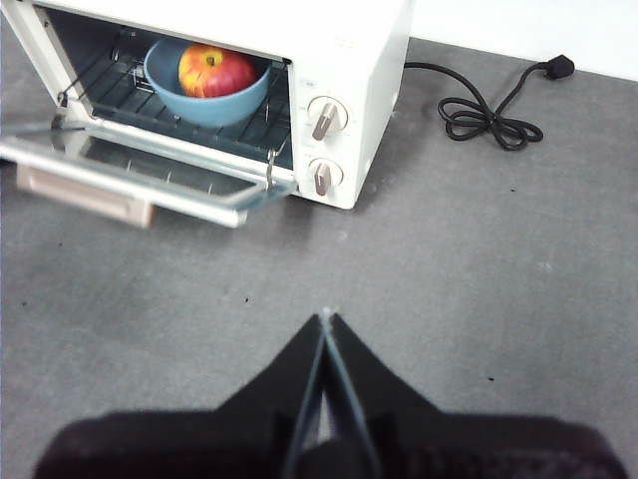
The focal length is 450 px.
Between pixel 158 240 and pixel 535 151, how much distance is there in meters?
0.49

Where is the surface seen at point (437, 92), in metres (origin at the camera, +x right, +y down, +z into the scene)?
(0.162, -0.214, 0.662)

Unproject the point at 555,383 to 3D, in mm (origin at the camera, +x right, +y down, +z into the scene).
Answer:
(215, 137, 424)

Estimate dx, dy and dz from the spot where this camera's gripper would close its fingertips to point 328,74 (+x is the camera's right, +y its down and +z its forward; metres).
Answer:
(0.001, -0.158, 0.230)

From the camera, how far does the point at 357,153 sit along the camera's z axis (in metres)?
0.43

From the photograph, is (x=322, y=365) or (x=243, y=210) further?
(x=243, y=210)

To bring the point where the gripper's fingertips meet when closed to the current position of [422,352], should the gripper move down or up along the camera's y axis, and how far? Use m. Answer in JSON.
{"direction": "down", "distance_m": 0.085}

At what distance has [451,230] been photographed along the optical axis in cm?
52.1

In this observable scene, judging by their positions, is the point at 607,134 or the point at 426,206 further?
the point at 607,134

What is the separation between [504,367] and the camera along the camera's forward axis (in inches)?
16.95

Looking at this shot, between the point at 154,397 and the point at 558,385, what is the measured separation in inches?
14.64

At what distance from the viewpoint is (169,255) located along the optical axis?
19.18 inches

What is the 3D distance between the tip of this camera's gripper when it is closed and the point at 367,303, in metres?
0.34

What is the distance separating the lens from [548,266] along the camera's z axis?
497mm

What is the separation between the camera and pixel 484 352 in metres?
0.44

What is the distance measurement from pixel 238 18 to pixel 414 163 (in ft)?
0.94

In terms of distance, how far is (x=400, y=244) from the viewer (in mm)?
507

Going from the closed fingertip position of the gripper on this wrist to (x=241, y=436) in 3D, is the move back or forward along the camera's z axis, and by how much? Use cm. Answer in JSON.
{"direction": "back", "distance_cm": 8.0}

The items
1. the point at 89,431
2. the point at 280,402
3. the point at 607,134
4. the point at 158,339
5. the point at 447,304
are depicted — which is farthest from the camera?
the point at 607,134

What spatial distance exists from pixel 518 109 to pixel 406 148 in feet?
0.62

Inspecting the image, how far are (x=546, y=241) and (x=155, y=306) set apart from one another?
43.3cm

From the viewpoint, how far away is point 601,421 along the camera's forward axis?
1.332 ft

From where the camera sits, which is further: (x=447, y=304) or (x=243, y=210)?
(x=447, y=304)

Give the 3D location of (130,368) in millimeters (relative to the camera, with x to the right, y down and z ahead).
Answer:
(-182, 121, 417)

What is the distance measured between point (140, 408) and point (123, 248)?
17.6cm

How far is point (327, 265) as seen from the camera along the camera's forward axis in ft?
1.60

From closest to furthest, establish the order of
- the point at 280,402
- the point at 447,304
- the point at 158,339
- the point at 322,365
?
1. the point at 280,402
2. the point at 322,365
3. the point at 158,339
4. the point at 447,304
